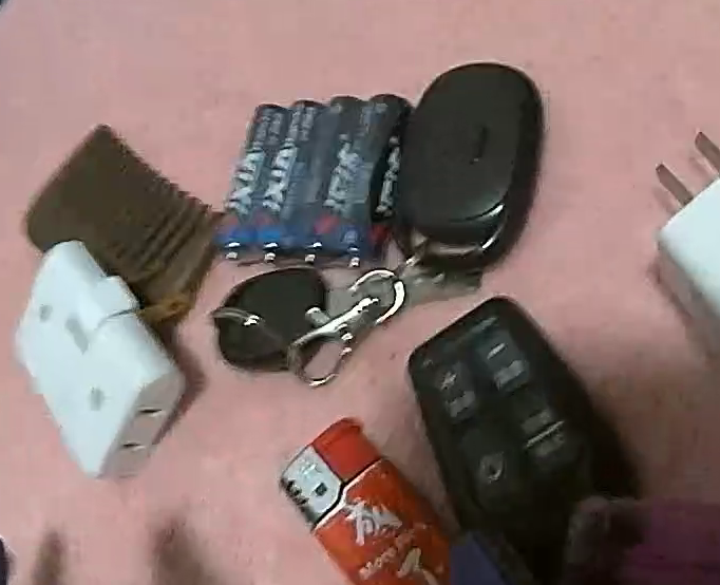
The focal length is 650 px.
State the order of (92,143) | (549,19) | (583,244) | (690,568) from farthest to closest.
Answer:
(92,143) > (549,19) > (583,244) > (690,568)

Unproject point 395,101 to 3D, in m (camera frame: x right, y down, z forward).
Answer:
(0.011, -0.051, 0.169)

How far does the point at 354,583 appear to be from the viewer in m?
0.125

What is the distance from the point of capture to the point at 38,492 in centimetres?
18.4

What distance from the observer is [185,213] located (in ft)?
0.636

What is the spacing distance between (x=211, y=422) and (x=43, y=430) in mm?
71

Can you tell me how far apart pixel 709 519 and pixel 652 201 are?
0.223 feet

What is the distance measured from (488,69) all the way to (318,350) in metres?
0.084

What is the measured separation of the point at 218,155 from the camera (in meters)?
0.200

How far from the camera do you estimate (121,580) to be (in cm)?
15.9

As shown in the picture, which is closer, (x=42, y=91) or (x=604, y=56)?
(x=604, y=56)

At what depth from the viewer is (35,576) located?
17.3cm

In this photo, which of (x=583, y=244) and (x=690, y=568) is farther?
(x=583, y=244)

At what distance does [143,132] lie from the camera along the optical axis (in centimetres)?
22.2

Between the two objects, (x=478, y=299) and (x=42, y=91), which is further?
(x=42, y=91)

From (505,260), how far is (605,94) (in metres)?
0.050

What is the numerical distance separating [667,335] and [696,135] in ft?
0.153

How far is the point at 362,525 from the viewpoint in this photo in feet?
0.420

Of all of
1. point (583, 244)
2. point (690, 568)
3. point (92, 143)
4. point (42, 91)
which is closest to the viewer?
point (690, 568)

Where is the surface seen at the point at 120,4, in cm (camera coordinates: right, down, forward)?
(-10.4, -13.8, 27.0)

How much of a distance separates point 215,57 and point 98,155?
5.6cm

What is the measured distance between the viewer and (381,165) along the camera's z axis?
0.164 meters

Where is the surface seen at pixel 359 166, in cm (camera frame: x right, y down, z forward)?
(0.1, -3.2, 16.5)
